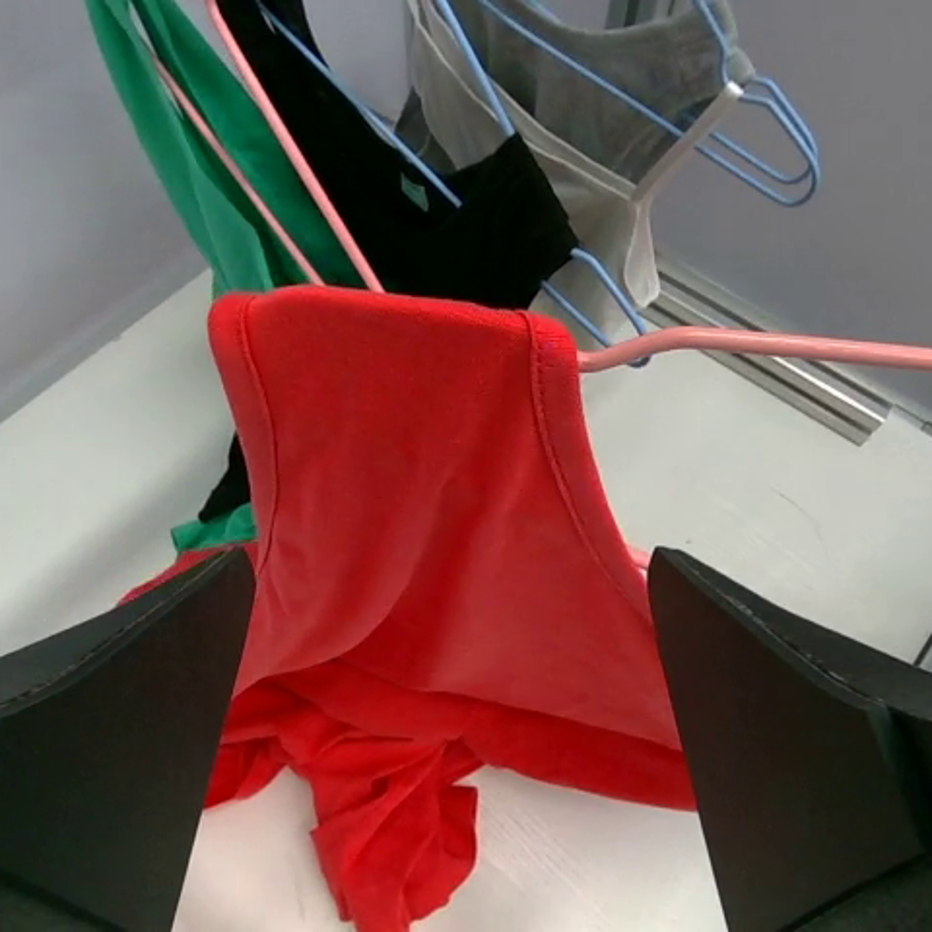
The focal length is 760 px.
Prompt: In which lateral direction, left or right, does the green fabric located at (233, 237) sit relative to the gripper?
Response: left

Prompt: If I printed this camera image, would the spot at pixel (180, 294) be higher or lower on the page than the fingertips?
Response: higher

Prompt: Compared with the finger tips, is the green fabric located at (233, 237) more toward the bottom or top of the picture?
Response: top

